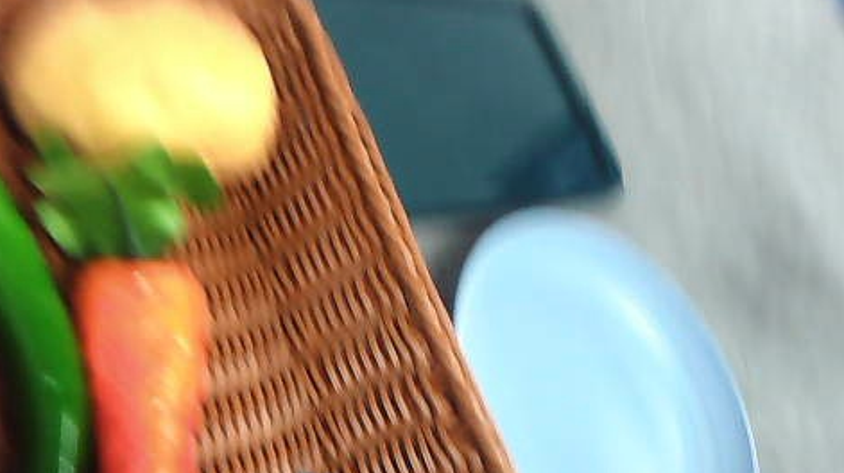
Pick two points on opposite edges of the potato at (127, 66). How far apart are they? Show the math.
Actual span ≈ 9.0 cm
Edge pixels: (9, 46), (274, 91)
Span in pixels = √((274 − 9)² + (91 − 46)²) = 269 px
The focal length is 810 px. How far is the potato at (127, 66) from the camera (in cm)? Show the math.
Distance = focal length × actual span ÷ span in pixels = 810 × 9.0 ÷ 269 = 27.1 cm
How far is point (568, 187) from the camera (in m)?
0.48
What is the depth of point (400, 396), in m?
0.30
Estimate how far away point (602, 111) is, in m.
0.54
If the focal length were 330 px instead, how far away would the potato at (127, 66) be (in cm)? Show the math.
Distance = focal length × actual span ÷ span in pixels = 330 × 9.0 ÷ 269 = 11.0 cm
